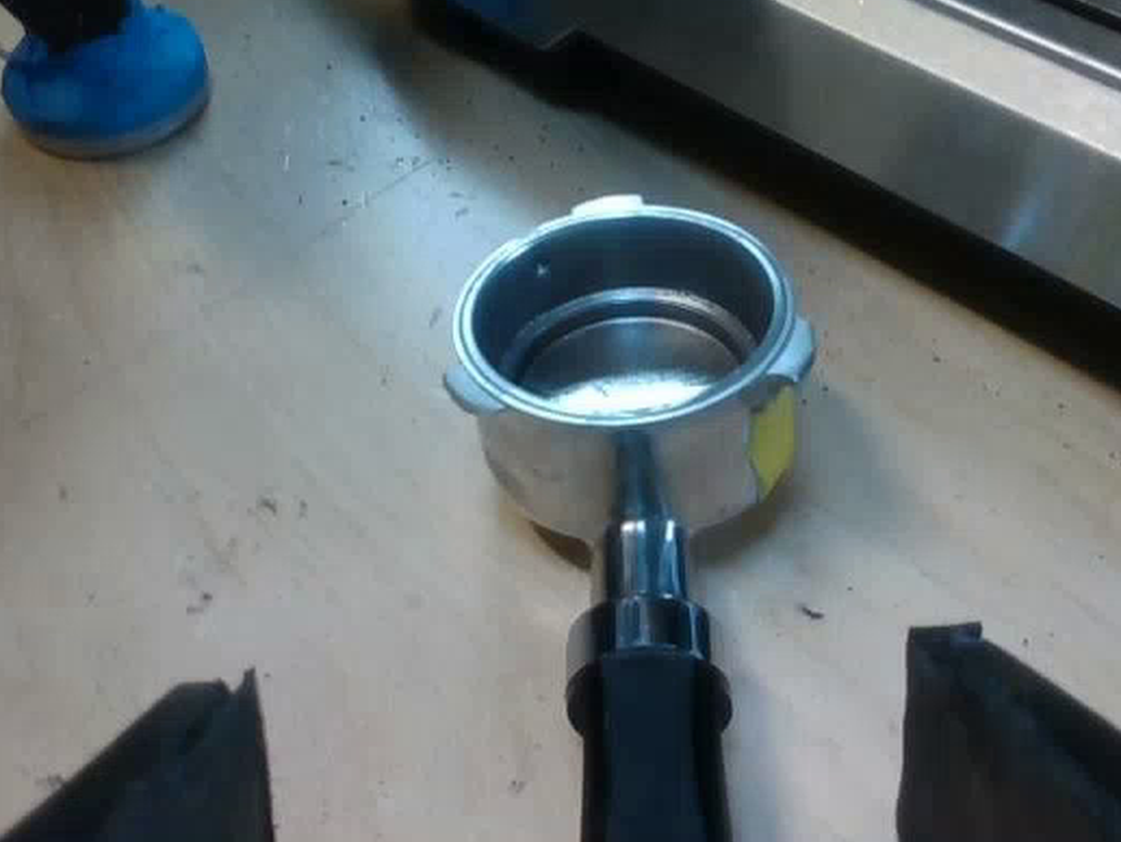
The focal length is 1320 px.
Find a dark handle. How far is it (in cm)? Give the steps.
Pixel: (647, 706)
Edges: (584, 802), (725, 798)
Size in pixels = √((725 − 584)² + (802 − 798)²) = 141 px
Actual size ≈ 2.0 cm
Depth = focal length × actual size / size in pixels = 1320 × 2.0 / 141 = 18.7 cm
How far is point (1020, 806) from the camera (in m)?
0.093
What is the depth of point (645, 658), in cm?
20.2
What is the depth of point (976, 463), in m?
0.254
